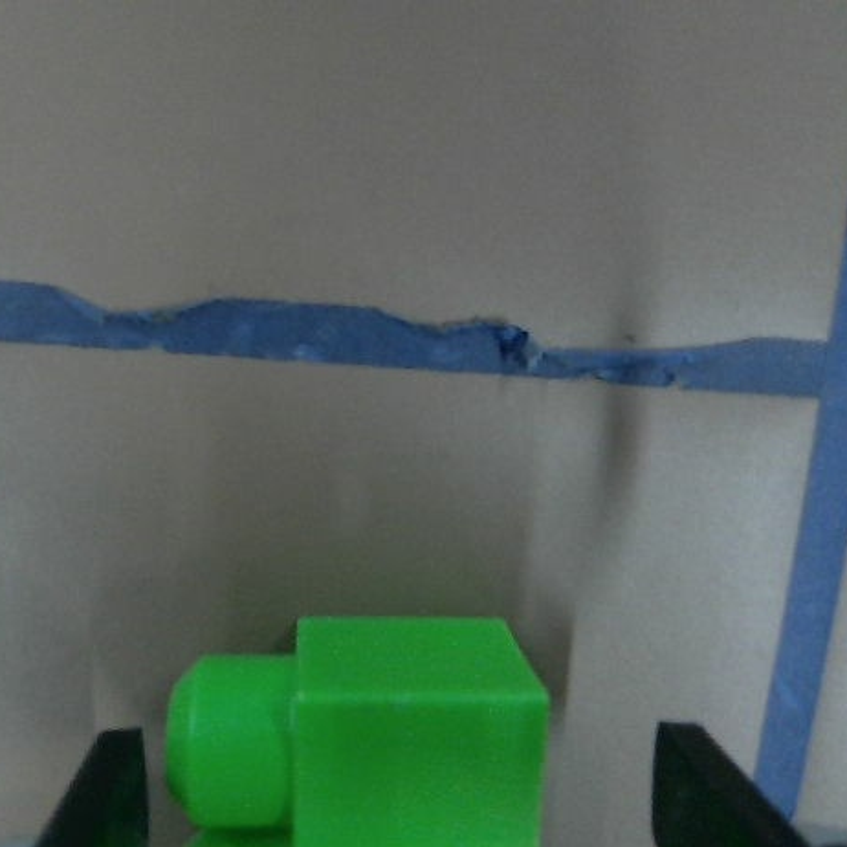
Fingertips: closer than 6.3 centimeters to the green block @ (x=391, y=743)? yes
